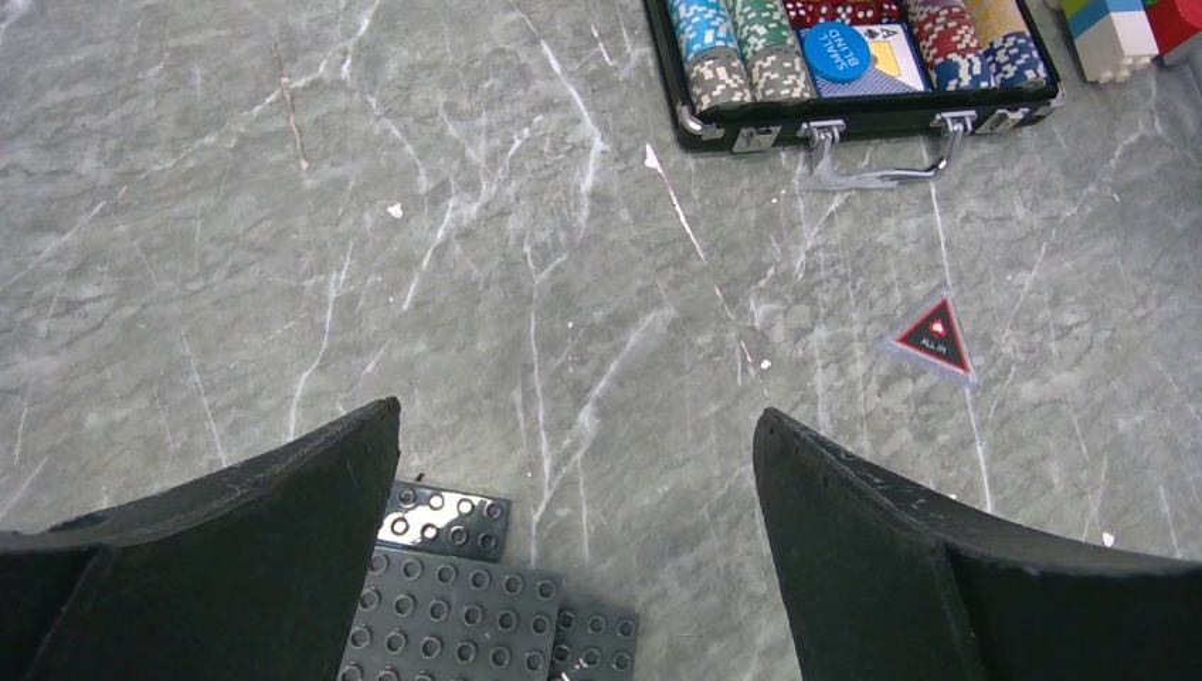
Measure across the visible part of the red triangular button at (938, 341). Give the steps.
Real size ≈ 4.9 cm
Edges: (919, 318), (967, 374)
Size in the image = √((967 − 919)² + (374 − 318)²) = 74 px
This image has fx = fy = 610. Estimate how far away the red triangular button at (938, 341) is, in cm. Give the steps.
Depth = focal length × real size ÷ size in the image = 610 × 4.9 ÷ 74 = 40.4 cm
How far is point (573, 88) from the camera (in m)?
0.440
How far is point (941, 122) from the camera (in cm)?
43.3
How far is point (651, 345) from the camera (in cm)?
38.9
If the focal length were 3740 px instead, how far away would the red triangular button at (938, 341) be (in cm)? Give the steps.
Depth = focal length × real size ÷ size in the image = 3740 × 4.9 ÷ 74 = 247.6 cm
